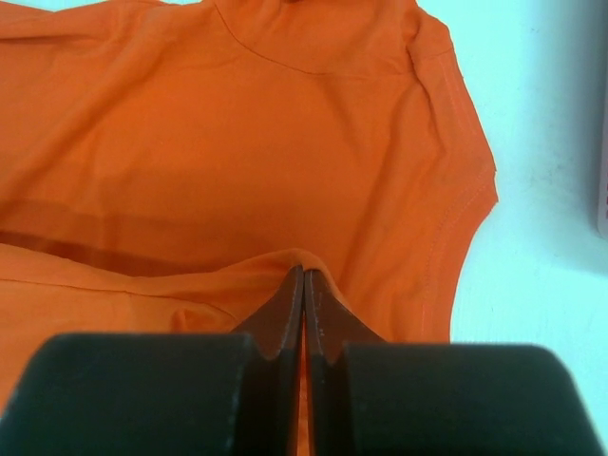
[INFO] the shirt located at x=237, y=142 observed depth: 10.7 inches
[INFO] depth to pixel x=412, y=205: 10.6 inches
[INFO] pixel x=462, y=128 depth value: 10.9 inches
